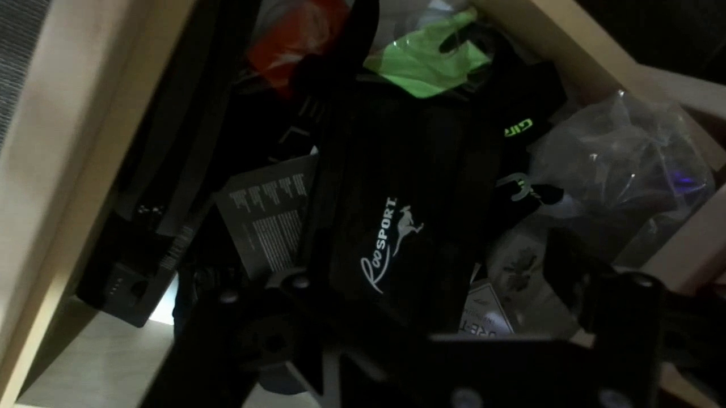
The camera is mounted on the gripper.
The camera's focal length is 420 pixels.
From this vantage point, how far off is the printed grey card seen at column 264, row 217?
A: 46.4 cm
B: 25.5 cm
B: 25.5 cm

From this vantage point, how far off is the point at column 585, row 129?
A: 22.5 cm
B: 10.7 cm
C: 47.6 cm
A: 22.5 cm

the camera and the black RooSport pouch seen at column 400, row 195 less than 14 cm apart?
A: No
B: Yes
A: No

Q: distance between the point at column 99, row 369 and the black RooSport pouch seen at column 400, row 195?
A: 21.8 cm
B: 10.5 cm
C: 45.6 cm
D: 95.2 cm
A: 21.8 cm

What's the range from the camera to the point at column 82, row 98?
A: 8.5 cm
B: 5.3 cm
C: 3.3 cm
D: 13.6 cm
D: 13.6 cm

